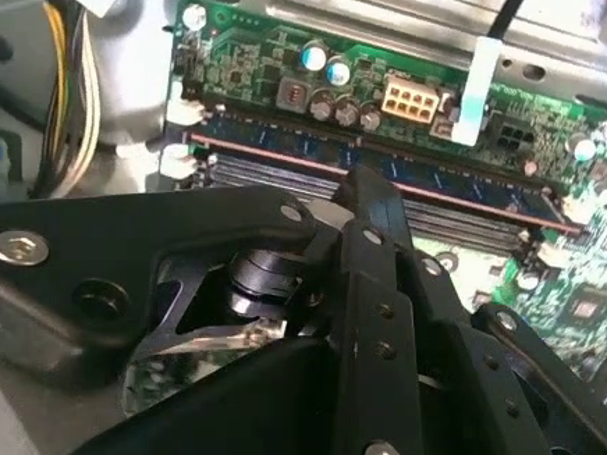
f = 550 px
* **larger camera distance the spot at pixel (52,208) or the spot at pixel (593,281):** The spot at pixel (593,281)
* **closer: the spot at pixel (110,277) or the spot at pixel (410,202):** The spot at pixel (110,277)
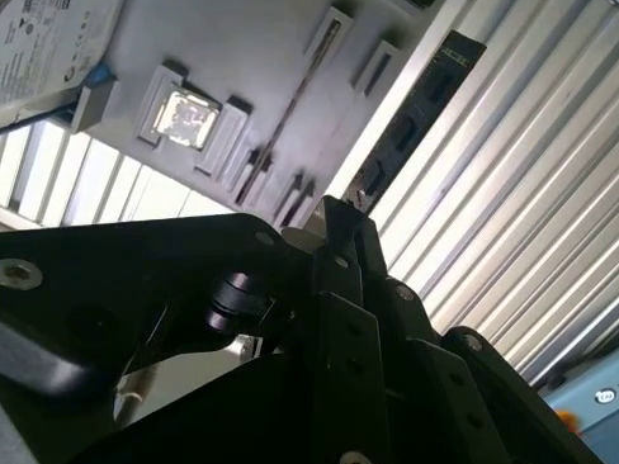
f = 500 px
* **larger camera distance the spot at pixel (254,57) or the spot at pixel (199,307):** The spot at pixel (254,57)
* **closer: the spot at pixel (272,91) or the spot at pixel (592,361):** The spot at pixel (272,91)
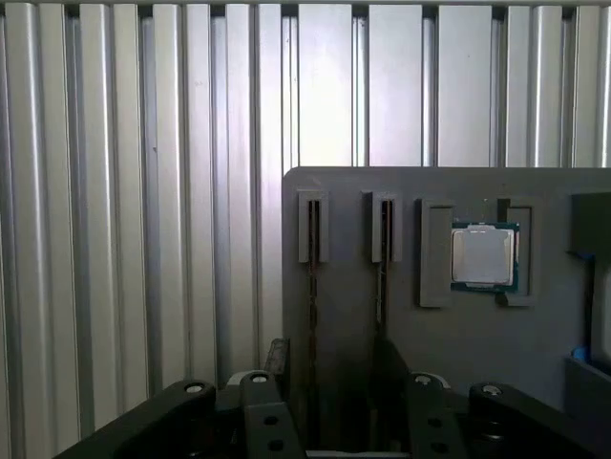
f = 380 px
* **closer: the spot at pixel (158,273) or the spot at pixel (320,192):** The spot at pixel (320,192)
